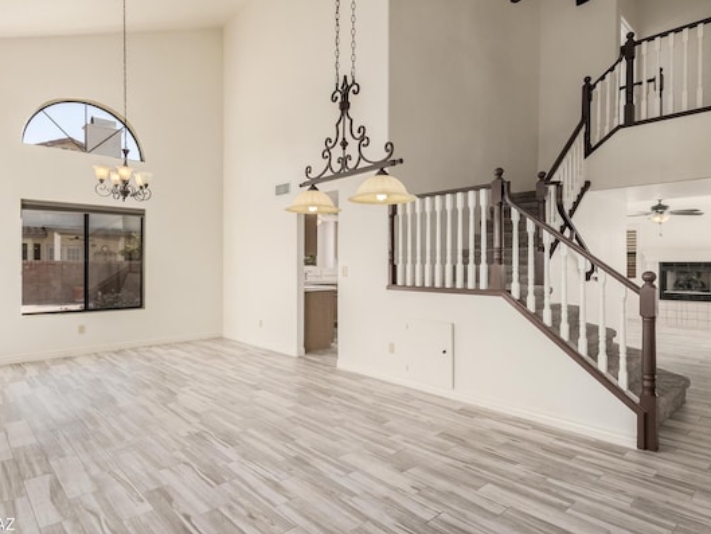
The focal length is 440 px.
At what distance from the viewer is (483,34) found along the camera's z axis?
6283mm

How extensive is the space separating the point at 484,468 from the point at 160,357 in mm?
4792

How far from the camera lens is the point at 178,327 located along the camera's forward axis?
7194mm

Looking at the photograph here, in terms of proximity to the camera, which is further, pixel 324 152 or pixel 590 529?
pixel 324 152

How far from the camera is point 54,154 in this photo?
5.92 m

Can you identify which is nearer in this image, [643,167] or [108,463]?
[108,463]

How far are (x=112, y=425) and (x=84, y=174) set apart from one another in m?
4.29

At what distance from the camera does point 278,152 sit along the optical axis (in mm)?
6414

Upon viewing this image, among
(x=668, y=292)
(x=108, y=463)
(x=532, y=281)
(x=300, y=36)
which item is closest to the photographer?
(x=108, y=463)

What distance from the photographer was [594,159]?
18.8ft

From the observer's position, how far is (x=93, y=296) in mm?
6407

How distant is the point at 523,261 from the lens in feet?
16.0

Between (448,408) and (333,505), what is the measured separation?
1.90 m

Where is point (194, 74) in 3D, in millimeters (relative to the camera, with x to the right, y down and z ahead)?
(-2789, -3315, 7342)

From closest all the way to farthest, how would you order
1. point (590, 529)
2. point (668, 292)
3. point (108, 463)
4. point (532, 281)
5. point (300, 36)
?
point (590, 529), point (108, 463), point (532, 281), point (300, 36), point (668, 292)

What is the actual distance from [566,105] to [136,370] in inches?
298

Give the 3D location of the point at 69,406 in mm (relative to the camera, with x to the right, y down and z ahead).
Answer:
(-2686, 1309, 3948)

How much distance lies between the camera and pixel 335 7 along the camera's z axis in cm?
549

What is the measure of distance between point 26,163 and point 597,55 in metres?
8.59

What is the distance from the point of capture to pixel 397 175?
5009 millimetres

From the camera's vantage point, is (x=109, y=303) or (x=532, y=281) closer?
(x=532, y=281)

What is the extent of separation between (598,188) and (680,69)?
3.06m

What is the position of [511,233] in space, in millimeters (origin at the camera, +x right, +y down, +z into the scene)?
(1985, -433, 5731)
